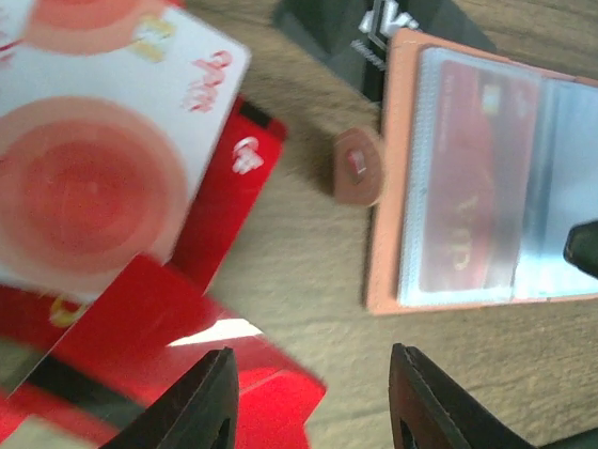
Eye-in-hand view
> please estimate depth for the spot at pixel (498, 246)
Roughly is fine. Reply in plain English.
Looks like 7 inches.
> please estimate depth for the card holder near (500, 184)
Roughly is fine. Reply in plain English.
Looks like 7 inches.
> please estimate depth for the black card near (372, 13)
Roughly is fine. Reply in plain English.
Looks like 6 inches.
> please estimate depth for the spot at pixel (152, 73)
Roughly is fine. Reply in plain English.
Looks like 5 inches.
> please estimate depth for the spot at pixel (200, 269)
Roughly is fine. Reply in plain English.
Looks like 5 inches.
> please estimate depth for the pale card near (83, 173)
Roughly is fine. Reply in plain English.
Looks like 5 inches.
